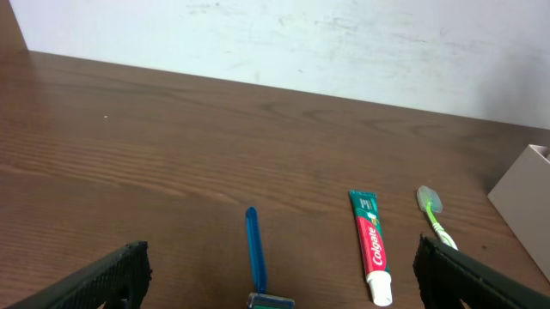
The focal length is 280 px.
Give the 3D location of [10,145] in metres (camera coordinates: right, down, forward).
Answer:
(-0.334, -0.012, 0.346)

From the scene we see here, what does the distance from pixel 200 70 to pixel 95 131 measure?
25.8 cm

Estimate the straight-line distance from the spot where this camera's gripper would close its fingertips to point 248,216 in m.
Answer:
0.21

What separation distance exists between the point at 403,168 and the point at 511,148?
0.916 ft

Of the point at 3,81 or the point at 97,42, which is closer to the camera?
the point at 3,81

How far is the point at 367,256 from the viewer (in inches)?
10.78

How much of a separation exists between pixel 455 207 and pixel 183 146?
37.8cm

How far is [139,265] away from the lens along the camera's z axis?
92mm

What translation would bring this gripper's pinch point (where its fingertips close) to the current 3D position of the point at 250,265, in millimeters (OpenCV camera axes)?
(-24, 70, 166)

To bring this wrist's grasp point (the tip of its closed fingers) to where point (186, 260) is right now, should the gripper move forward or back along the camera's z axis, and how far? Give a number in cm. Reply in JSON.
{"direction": "forward", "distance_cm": 16.1}

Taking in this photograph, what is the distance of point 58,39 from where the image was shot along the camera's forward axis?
56.0cm

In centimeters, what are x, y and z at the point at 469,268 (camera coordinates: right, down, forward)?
(4.8, 2.9, 7.0)

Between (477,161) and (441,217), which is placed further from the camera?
(477,161)

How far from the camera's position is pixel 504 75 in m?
0.55

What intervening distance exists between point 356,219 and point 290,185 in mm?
91

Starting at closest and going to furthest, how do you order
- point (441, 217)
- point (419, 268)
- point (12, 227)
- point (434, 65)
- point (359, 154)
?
point (419, 268) < point (12, 227) < point (441, 217) < point (359, 154) < point (434, 65)

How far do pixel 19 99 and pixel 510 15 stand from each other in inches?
32.77

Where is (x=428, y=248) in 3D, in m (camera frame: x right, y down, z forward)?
(0.046, 0.028, 0.084)

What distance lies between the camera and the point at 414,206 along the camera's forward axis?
1.179 feet

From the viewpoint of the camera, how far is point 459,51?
53.0cm

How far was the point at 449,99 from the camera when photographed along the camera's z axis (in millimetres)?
590

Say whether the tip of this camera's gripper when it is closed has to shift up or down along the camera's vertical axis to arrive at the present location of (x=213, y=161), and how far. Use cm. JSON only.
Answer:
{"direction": "up", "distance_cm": 2.5}

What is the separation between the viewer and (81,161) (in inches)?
13.41

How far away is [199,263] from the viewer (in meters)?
0.26

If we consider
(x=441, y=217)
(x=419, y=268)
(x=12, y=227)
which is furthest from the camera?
(x=441, y=217)

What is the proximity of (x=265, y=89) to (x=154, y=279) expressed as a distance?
428mm

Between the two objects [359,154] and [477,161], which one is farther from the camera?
[477,161]
